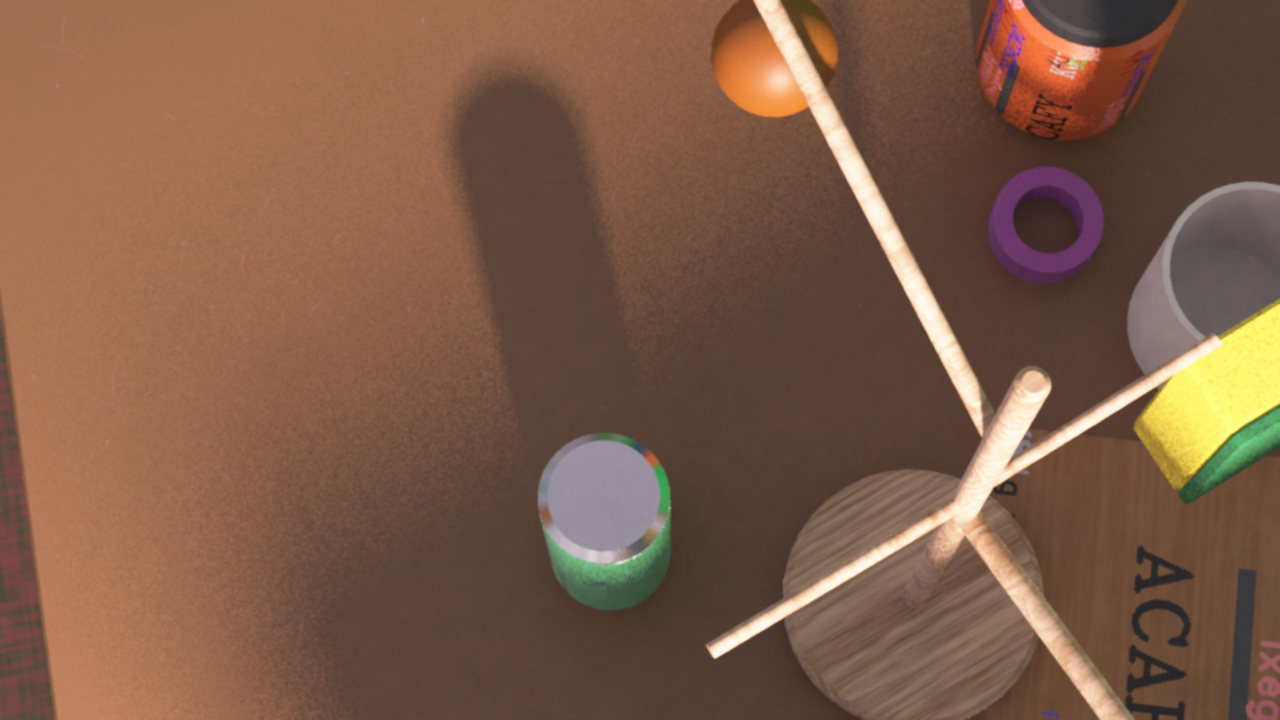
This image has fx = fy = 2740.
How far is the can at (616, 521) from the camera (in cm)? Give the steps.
Physical size ~ 5.1 cm
Edges: (541, 521), (669, 521)
Size in the image = 669 - 541 = 128 px
Depth = focal length * physical size / size in the image = 2740 * 5.1 / 128 = 109.2 cm
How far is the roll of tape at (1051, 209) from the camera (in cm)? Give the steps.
Physical size ~ 5.3 cm
Edges: (1024, 279), (1067, 171)
Size in the image = sqrt((1067 - 1024)**2 + (279 - 171)**2) = 116 px
Depth = focal length * physical size / size in the image = 2740 * 5.3 / 116 = 125.2 cm
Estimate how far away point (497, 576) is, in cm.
122.0
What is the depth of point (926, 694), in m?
1.189
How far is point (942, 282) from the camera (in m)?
1.250
